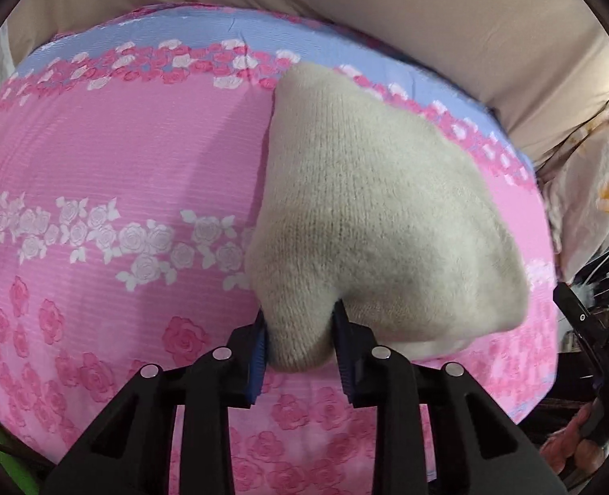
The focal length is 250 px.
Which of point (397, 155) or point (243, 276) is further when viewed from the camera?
point (243, 276)

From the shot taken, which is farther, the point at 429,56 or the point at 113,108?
the point at 429,56

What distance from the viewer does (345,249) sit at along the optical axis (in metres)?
0.114

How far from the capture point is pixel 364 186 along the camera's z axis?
12.4 centimetres

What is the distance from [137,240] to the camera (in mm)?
169

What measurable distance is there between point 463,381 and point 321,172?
0.116m

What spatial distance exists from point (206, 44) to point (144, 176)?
257 mm

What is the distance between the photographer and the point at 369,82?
32.8 cm

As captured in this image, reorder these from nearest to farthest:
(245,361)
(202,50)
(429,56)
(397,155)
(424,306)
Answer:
(245,361) < (424,306) < (397,155) < (202,50) < (429,56)

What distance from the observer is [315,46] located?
32.6 centimetres

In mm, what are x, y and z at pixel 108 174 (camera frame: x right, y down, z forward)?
(-186, -69, 173)

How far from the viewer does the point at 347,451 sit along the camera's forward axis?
0.536 ft

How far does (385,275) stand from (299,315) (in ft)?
0.152

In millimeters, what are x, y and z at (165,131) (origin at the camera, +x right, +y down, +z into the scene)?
(-141, -117, 204)

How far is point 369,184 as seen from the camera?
126 mm

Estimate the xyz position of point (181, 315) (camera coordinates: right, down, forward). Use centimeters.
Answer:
(-9.2, 5.2, 16.5)

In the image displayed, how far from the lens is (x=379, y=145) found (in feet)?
0.468

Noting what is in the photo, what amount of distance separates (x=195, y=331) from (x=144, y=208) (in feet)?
0.365

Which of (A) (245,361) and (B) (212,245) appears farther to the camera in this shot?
(B) (212,245)

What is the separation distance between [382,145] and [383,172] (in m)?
0.026

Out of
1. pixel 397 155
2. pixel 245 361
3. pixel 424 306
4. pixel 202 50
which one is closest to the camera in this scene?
pixel 245 361

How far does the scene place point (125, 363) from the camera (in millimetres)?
137

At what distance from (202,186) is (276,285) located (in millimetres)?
133
